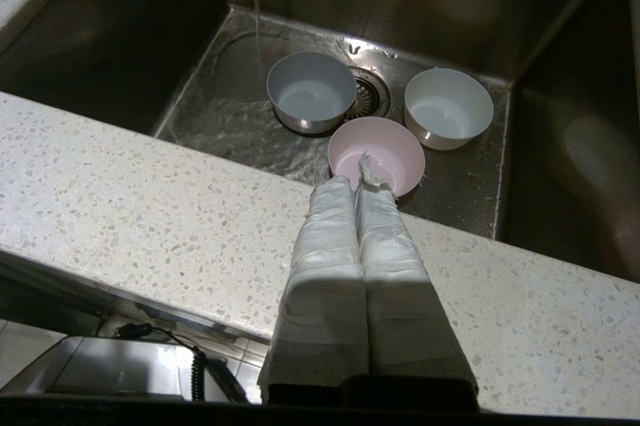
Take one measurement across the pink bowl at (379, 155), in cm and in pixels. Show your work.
Actual size ~ 12.7 cm
Edge pixels: (328, 148), (424, 162)
Size in the image = sqrt((424 - 328)**2 + (162 - 148)**2) = 97 px
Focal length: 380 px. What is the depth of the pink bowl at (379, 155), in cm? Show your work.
Depth = focal length * actual size / size in the image = 380 * 12.7 / 97 = 49.8 cm
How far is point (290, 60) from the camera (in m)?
0.547
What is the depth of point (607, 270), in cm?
28.6
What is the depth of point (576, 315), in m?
0.213
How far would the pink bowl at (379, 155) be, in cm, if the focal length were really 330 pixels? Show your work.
Depth = focal length * actual size / size in the image = 330 * 12.7 / 97 = 43.2 cm
